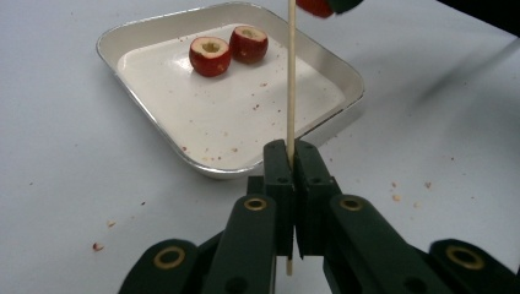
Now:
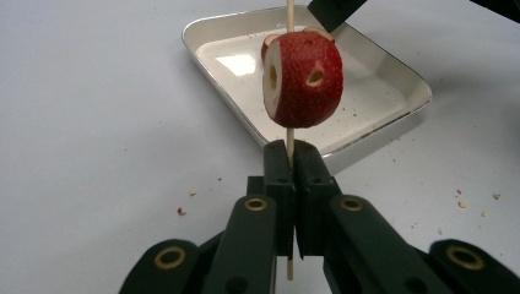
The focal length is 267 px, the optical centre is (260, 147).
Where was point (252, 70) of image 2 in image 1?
[180, 76]
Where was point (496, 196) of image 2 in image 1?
[427, 185]
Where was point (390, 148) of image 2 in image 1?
[327, 147]
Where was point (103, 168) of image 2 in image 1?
[0, 209]
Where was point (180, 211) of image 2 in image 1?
[96, 246]
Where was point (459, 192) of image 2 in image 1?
[393, 186]
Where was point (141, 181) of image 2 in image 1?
[49, 219]
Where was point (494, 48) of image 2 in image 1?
[427, 34]
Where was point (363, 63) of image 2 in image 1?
[300, 59]
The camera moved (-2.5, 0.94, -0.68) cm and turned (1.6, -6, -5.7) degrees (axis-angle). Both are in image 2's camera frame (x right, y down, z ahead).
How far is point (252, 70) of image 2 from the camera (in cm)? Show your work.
In image 1: (180, 76)
Lens distortion: small
Corrected for the turn = (180, 76) rotated by (-1.6, 6, 5.7) degrees = (217, 80)
Parallax in x = 217 − 252 = -35 px
Pixels from centre = 217 − 260 = -43 px
Depth = (focal length × move right − pixels from centre × move ahead) / parallax = (267 × (-2.5) − (-43) × (-0.68)) / (-35) = (-667.5 − 29.24) / (-35) = -696.74 / (-35) = 19.9 cm
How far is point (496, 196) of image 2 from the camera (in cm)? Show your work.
In image 1: (427, 185)
Lens distortion: small
Corrected for the turn = (427, 185) rotated by (-1.6, 6, 5.7) degrees = (464, 215)
Parallax in x = 464 − 496 = -32 px
Pixels from centre = 464 − 260 = 204 px
Depth = (focal length × move right − pixels from centre × move ahead) / parallax = (267 × (-2.5) − 204 × (-0.68)) / (-32) = (-667.5 − (-138.72)) / (-32) = -528.78 / (-32) = 16.5 cm
